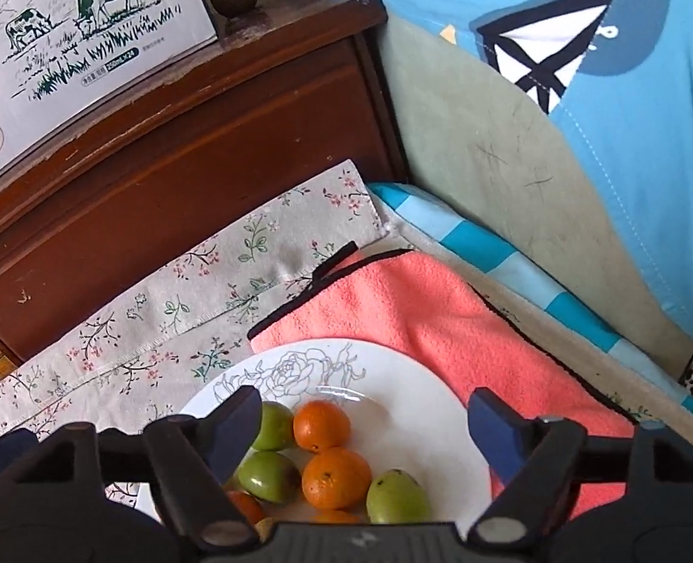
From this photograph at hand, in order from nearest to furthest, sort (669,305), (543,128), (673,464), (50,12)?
(673,464)
(669,305)
(543,128)
(50,12)

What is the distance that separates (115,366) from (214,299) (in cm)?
10.9

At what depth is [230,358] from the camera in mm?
333

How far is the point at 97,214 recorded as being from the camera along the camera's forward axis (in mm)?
350

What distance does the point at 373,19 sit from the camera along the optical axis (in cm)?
34.0

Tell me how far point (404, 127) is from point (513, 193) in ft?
0.509

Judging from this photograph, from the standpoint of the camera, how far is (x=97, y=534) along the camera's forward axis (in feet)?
0.166

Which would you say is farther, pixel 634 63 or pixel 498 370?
pixel 498 370

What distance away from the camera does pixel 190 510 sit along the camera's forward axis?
61 mm

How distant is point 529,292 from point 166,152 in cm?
29.5

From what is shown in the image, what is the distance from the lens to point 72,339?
0.359m

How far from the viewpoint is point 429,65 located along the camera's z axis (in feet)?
1.036

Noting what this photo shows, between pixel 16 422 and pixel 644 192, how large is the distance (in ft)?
1.688

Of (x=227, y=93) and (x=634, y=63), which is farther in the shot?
(x=227, y=93)

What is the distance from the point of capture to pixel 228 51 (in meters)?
0.311

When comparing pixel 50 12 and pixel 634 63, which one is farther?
pixel 50 12

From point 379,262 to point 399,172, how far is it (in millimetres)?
185

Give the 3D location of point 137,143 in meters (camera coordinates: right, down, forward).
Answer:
(-0.165, -0.109, 0.332)

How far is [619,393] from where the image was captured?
0.216 metres

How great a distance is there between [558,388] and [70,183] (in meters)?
0.370

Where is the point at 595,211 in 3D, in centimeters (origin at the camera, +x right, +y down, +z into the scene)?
(13.3, -3.8, 22.3)

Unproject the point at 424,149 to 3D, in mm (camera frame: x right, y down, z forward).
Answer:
(69, -119, 404)

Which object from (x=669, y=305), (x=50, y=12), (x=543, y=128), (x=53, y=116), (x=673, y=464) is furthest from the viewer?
(x=53, y=116)
